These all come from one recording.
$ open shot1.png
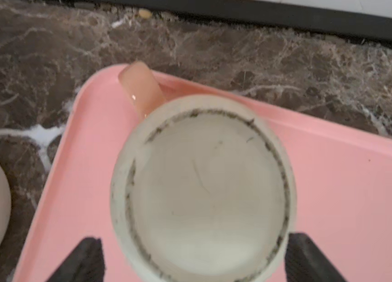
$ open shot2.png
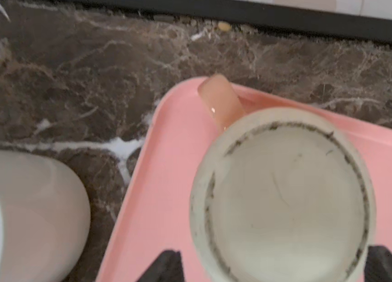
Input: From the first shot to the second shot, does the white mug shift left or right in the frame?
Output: right
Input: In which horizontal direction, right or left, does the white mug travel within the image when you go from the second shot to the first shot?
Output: left
